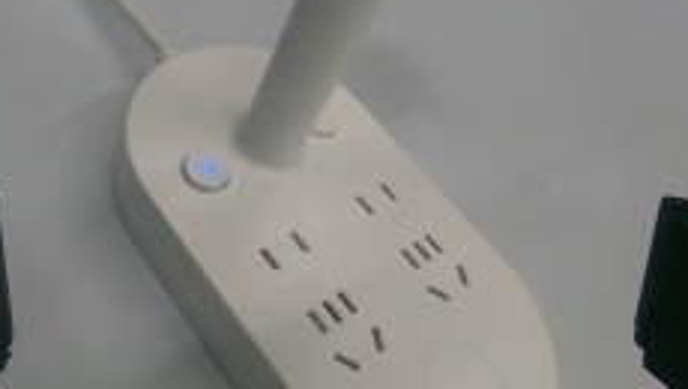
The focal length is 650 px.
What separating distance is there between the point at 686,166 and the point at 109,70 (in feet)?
1.014

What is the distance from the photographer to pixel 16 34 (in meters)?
0.247

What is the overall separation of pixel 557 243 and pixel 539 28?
0.529 ft

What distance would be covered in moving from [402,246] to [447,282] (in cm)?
1.9

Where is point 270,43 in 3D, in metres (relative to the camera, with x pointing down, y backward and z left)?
(-0.072, -0.304, 0.035)

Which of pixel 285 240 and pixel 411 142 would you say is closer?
pixel 285 240

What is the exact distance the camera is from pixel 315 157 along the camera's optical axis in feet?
0.759

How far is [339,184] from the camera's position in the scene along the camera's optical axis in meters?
0.229

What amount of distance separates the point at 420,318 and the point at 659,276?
0.416ft

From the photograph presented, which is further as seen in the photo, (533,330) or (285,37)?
(533,330)

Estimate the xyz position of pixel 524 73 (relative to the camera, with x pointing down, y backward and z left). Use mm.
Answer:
(-67, -371, -98)

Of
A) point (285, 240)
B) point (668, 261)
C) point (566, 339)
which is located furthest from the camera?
point (566, 339)

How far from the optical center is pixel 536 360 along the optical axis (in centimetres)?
22.1

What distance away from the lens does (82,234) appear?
21.2 centimetres

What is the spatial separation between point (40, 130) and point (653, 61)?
1.223 feet

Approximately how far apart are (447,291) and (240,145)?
8.5 cm

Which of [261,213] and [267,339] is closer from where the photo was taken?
[267,339]

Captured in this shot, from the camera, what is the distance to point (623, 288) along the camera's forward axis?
303mm

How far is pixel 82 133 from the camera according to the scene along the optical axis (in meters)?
0.234

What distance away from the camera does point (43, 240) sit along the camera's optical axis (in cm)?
20.5

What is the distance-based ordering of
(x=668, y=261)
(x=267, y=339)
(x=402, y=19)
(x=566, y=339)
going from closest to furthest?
(x=668, y=261), (x=267, y=339), (x=566, y=339), (x=402, y=19)

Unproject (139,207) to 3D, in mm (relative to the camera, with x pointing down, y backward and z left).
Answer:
(4, -205, 67)

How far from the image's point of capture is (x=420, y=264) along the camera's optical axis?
0.735ft
